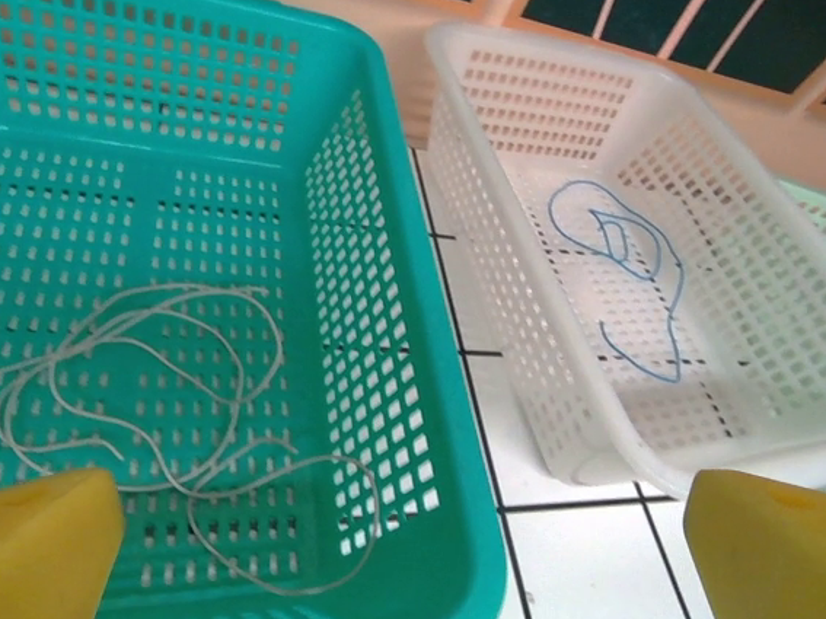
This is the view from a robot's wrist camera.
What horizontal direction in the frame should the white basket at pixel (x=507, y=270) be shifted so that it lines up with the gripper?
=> left
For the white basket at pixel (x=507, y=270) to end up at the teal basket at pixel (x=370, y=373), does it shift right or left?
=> left
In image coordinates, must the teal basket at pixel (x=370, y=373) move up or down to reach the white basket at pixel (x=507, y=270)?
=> up
